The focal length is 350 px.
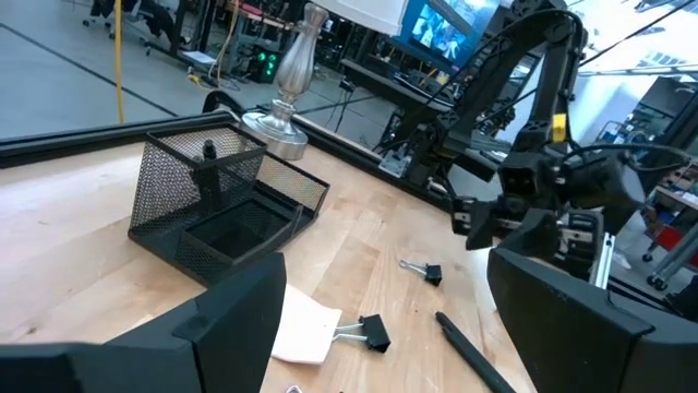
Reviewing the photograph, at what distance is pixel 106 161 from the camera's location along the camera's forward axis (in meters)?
0.391

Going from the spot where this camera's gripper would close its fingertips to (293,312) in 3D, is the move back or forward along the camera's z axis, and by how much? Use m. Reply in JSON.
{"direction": "forward", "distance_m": 0.200}

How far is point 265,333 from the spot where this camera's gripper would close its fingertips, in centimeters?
4.1

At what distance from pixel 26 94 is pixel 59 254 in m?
2.490

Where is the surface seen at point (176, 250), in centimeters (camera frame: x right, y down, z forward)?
(-15.2, 4.4, 30.4)

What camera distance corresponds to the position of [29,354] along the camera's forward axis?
3.5 centimetres

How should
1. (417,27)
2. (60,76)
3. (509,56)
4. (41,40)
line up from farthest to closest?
(41,40) → (60,76) → (417,27) → (509,56)

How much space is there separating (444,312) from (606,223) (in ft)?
1.554

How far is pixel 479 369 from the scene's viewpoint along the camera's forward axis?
338mm

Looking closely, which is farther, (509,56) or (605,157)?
(509,56)

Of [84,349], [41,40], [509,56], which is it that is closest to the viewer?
[84,349]

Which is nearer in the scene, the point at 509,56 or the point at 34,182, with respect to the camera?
the point at 34,182

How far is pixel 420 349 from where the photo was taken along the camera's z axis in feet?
1.102

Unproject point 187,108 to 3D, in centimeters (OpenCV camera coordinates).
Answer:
(-130.9, -72.8, 279.4)

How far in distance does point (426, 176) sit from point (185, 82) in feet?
10.888

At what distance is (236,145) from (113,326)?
20.1cm

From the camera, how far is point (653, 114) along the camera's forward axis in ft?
12.342

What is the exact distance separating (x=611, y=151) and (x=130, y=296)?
0.539 metres

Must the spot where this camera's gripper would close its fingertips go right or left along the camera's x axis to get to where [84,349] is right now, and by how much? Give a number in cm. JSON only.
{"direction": "left", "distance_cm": 3.9}

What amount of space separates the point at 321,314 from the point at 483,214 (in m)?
0.249

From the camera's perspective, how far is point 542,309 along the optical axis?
80mm

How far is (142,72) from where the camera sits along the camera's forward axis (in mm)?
3088

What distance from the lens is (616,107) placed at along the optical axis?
12.446 ft

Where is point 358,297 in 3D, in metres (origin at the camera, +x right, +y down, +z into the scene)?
(0.007, 0.101, 0.367)

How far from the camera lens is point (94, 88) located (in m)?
2.437

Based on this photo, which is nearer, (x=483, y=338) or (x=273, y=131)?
(x=483, y=338)

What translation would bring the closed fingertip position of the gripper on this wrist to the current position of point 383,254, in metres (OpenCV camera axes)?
(0.031, 0.052, 0.353)
